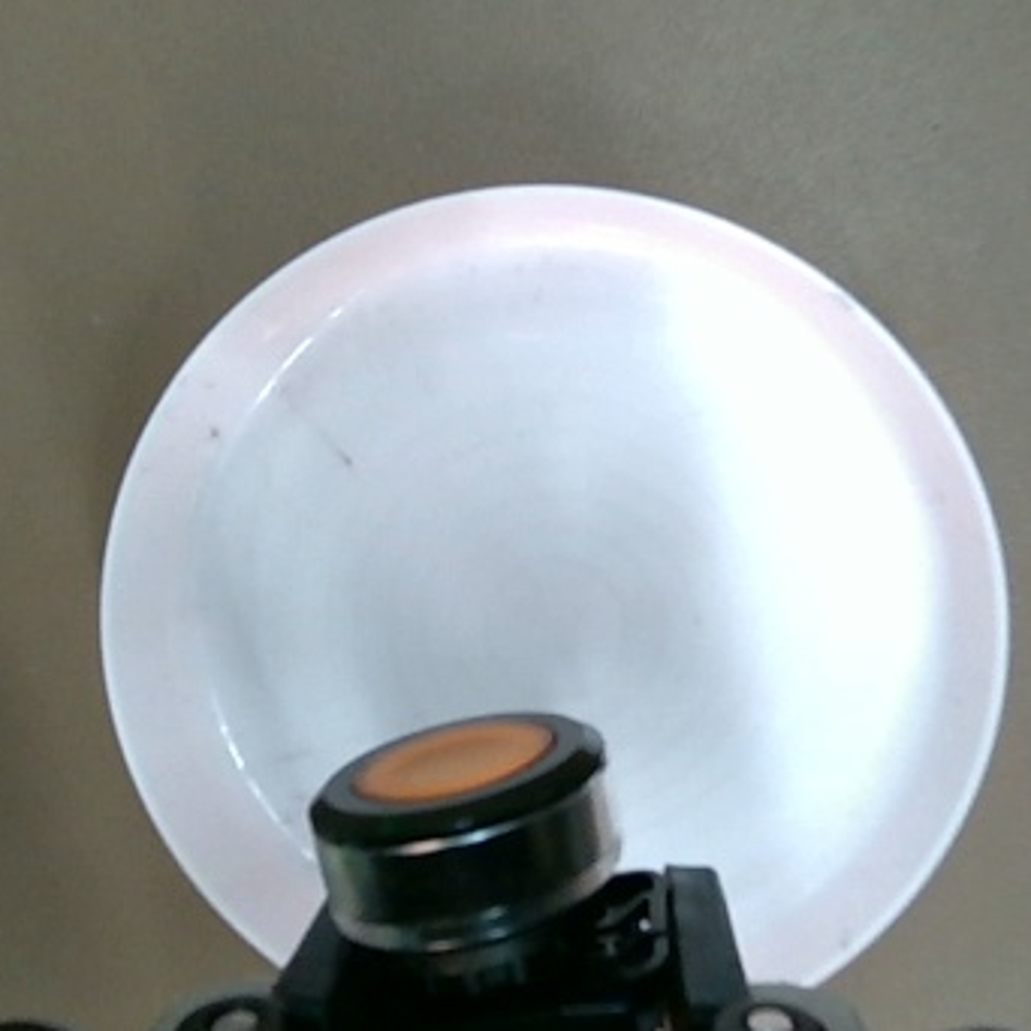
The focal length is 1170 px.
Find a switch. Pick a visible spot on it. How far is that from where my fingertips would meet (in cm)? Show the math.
Where the fingertips would meet: at (536, 939), depth ≈ 16.4 cm
Switch: at (462, 827), depth ≈ 12.5 cm
Ahead = object depth − fingertip depth = 12.5 − 16.4 = -3.9 cm
Right of the fingertips ≈ -0.5 cm
Down from the fingertips ≈ -2.6 cm
Straight-line distance = √(ahead² + right² + down²) = √((-3.9)² + (-0.5)² + (-2.6)²) = 4.7 cm
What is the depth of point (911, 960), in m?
0.269
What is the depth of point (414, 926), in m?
0.126
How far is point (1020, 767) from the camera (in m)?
0.261
